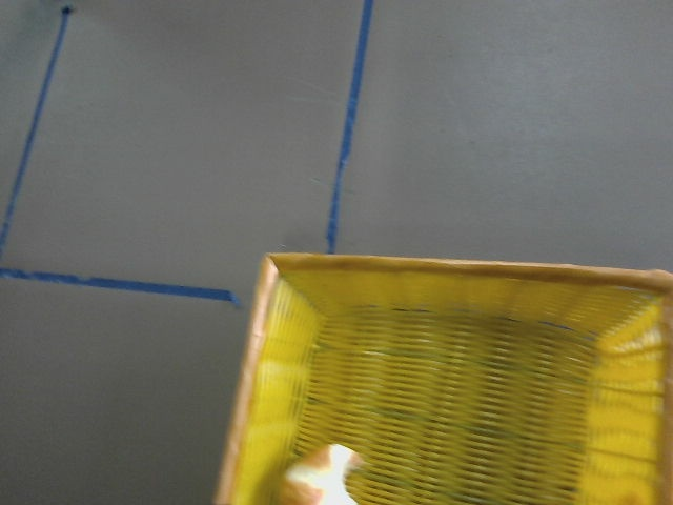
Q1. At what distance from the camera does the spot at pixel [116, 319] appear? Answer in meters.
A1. 0.427

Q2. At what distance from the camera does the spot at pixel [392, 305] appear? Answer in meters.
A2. 0.366

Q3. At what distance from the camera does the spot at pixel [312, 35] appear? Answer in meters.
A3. 0.450

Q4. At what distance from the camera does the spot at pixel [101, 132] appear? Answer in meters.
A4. 0.464

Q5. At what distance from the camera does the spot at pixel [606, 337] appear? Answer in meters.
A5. 0.332

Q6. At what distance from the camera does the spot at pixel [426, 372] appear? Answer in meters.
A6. 0.357

